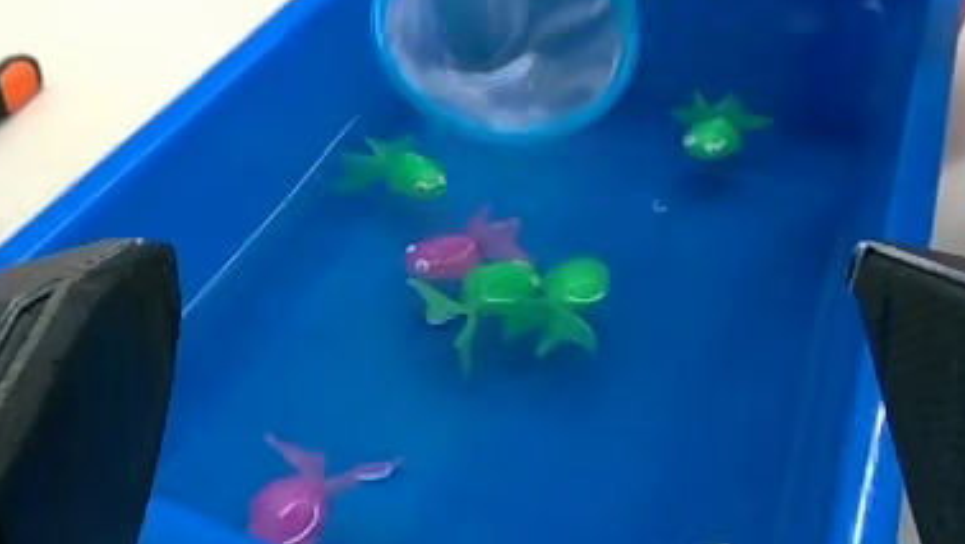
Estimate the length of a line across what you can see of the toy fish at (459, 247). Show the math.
Real span ~ 3.7 cm
Opposite edges: (407, 261), (516, 232)
Span in pixels = sqrt((516 - 407)**2 + (261 - 232)**2) = 113 px
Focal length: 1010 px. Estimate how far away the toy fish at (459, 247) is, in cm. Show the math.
Depth = focal length * real span / span in pixels = 1010 * 3.7 / 113 = 33.1 cm
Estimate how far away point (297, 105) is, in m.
0.307
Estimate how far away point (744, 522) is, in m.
0.243
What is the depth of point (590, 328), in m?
0.294
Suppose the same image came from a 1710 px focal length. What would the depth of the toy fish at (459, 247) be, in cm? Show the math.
Depth = focal length * real span / span in pixels = 1710 * 3.7 / 113 = 56.0 cm
